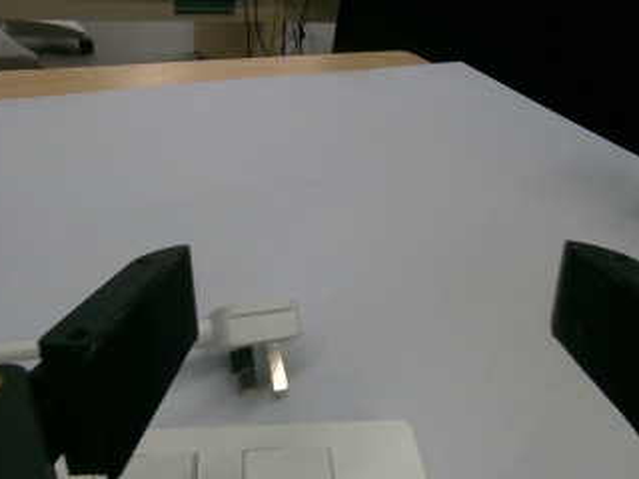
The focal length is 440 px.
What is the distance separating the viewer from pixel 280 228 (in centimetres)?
27.2

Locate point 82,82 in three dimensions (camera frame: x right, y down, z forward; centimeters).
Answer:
(-21.4, -14.2, 39.5)

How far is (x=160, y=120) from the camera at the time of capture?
13.47 inches

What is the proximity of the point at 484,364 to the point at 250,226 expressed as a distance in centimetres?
15.4

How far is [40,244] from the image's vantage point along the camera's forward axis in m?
0.225

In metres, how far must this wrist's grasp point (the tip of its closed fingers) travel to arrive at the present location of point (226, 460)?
0.081

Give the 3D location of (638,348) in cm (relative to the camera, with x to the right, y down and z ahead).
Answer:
(5.4, 1.9, 7.2)

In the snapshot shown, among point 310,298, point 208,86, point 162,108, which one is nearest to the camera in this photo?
point 310,298

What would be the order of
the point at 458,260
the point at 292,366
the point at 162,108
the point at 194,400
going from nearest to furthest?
the point at 194,400
the point at 292,366
the point at 458,260
the point at 162,108

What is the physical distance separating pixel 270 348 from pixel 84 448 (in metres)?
0.124

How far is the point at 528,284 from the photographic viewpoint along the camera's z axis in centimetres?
28.0

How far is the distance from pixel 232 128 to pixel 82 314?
0.306m

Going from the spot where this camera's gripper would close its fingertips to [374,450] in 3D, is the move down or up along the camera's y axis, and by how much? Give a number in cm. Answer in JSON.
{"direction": "down", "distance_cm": 6.7}

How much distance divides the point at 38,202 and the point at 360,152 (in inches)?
9.22

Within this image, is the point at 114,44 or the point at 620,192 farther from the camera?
the point at 114,44

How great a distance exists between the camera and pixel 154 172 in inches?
11.44

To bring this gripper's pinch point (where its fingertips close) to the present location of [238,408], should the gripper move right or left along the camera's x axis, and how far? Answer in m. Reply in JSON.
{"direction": "left", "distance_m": 0.046}

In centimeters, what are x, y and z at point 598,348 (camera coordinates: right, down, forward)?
(5.3, 2.1, 8.1)

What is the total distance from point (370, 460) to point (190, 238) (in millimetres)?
156

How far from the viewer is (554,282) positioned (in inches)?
11.29

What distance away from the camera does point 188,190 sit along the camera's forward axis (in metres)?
0.283

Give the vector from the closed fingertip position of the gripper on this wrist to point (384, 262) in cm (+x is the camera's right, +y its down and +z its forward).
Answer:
(2.8, 0.7, 15.5)

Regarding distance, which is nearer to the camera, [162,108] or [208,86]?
[162,108]

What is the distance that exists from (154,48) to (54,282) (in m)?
1.967

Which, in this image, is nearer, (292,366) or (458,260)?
(292,366)

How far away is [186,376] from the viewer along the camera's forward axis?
186mm

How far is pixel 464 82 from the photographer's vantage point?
57.8 centimetres
